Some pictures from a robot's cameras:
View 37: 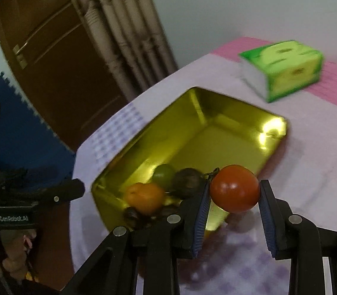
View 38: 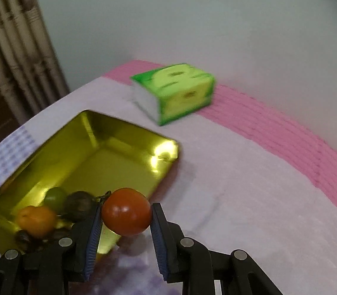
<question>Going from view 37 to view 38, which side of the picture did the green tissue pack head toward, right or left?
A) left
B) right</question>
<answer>A) left</answer>
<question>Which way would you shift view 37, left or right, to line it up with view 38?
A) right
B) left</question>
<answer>B) left</answer>
